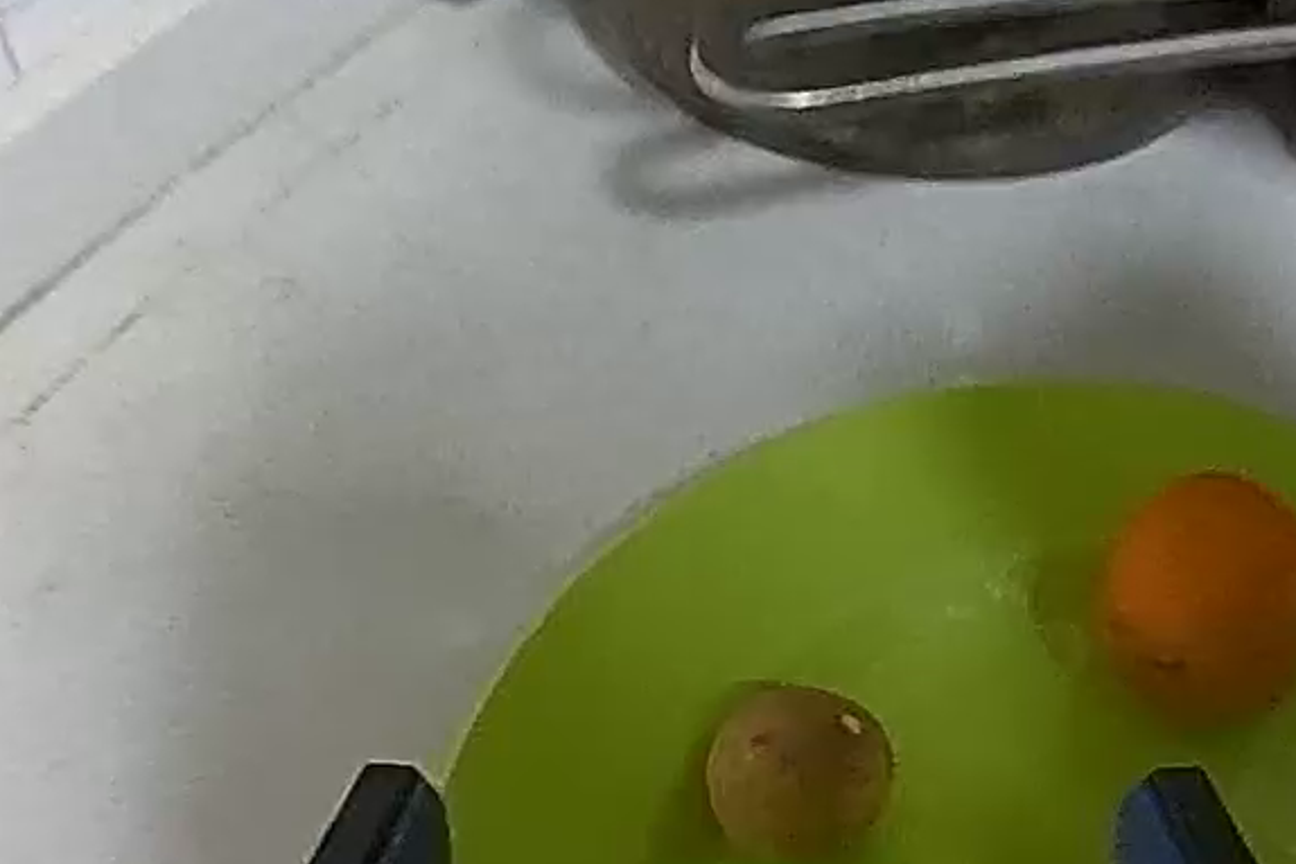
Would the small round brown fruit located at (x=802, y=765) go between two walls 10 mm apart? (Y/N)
N
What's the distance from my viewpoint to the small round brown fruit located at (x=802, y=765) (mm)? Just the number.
203
